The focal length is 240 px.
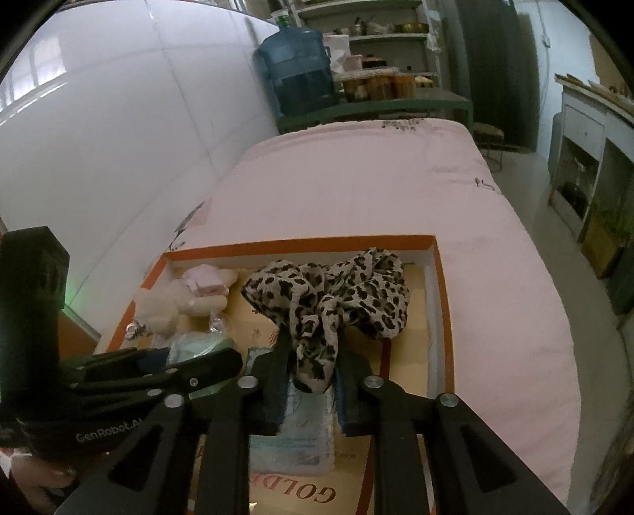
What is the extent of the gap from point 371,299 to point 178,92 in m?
0.583

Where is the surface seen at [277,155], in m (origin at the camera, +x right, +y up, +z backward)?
(-0.074, 0.241, -0.470)

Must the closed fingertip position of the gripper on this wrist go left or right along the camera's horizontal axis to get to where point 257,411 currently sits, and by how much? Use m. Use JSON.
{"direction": "left", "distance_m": 0.019}

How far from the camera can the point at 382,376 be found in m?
0.139

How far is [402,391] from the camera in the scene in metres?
0.072

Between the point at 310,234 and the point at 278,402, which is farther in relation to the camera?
the point at 310,234

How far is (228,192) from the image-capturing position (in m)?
0.414

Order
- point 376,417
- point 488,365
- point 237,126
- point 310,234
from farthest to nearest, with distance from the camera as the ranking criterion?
point 237,126, point 310,234, point 488,365, point 376,417

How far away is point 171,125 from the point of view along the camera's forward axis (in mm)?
378

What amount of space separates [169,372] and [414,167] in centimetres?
36.9

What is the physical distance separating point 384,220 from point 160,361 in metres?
0.243

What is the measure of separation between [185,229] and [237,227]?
0.123 m

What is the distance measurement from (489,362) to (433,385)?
4.8cm

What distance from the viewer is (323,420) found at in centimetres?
10.7

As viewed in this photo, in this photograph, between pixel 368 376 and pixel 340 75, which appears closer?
pixel 368 376

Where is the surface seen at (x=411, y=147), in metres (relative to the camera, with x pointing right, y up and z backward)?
(0.171, 0.213, -0.359)

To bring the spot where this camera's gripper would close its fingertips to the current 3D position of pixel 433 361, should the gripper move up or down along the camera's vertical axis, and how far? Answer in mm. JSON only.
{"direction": "down", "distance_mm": 21}

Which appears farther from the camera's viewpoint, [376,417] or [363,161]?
[363,161]

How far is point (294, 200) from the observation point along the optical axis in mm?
323

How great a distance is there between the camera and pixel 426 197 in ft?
0.853

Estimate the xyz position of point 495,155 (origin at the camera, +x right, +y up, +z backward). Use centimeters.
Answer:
(137.5, 87.0, -130.9)

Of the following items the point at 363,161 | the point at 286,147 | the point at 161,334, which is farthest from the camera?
the point at 286,147

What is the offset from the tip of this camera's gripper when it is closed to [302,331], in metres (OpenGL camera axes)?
(-0.005, 0.011, 0.027)

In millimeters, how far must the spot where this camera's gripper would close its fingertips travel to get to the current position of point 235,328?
95

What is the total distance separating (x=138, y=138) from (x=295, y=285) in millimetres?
432

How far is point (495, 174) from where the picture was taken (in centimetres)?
116.1

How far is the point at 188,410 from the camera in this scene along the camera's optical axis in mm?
64
